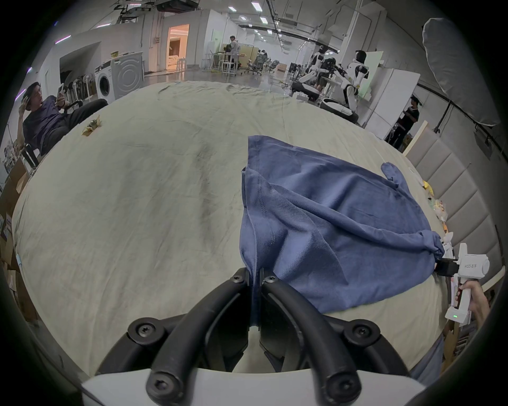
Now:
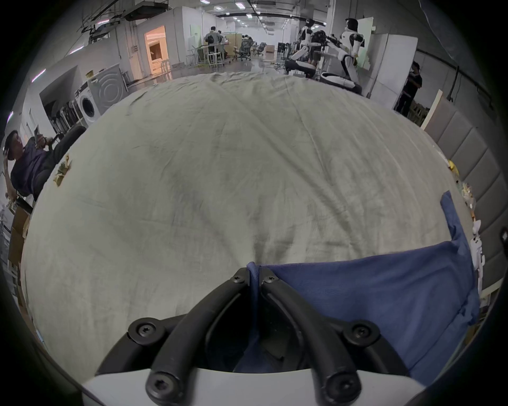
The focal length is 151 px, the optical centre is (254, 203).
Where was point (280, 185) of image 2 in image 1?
[262, 153]
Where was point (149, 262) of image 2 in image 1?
[179, 173]
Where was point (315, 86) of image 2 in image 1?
[306, 107]
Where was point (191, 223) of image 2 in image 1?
[209, 159]
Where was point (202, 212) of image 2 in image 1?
[217, 156]
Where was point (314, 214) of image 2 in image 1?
[279, 168]
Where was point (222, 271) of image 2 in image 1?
[224, 180]
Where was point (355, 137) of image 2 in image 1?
[323, 143]
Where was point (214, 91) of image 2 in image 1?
[228, 98]
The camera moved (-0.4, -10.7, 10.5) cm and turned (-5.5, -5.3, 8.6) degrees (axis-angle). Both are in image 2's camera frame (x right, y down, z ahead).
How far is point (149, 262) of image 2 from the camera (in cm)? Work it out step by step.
In image 1: (179, 173)
Lens distortion: too large to triangulate
Depth by eye ~ 11.4 cm
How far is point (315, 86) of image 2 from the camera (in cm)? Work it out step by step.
In image 1: (306, 107)
Lens distortion: too large to triangulate
Depth by eye ~ 45.6 cm
